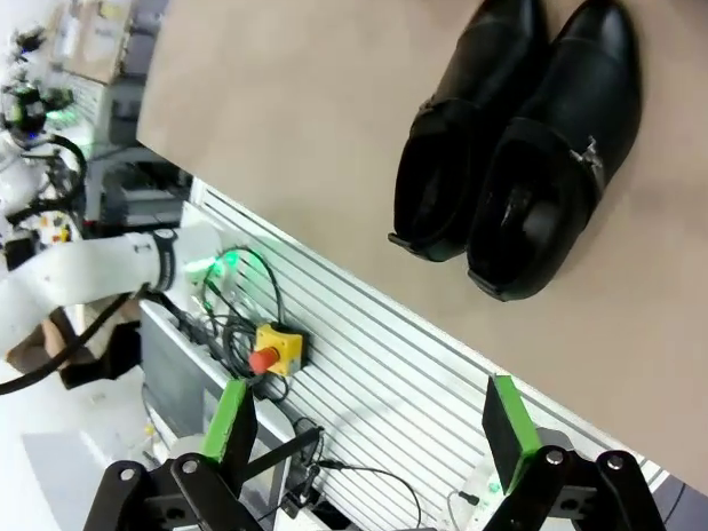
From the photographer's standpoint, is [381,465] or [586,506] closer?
[586,506]

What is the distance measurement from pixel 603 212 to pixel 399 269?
0.211 metres

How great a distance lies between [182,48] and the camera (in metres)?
0.668

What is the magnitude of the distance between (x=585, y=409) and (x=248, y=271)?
0.657m

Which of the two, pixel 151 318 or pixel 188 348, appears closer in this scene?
pixel 188 348

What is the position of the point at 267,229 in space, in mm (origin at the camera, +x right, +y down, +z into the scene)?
(-165, -69, 772)

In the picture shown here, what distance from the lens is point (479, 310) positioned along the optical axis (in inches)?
14.87

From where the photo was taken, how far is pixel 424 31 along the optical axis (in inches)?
14.76

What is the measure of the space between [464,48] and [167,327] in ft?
3.104

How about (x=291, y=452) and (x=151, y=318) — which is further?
(x=151, y=318)

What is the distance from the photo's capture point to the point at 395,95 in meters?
0.407

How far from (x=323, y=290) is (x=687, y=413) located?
1.853ft

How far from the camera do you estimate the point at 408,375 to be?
606 millimetres

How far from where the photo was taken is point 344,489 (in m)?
0.727

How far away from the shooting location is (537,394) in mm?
474

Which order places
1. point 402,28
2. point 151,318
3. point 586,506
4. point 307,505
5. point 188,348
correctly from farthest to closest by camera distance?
point 151,318 > point 188,348 > point 307,505 > point 402,28 > point 586,506

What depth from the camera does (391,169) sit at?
0.421 m

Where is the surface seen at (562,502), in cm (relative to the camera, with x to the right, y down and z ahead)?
(5.6, 6.4, 8.9)

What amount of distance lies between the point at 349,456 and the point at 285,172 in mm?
512

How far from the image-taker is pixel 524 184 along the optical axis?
0.844 ft

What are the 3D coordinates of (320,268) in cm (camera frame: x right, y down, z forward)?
(-5.6, 0.5, 69.7)

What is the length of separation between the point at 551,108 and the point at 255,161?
0.418 meters

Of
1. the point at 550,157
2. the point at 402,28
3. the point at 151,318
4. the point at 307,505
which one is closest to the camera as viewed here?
the point at 550,157
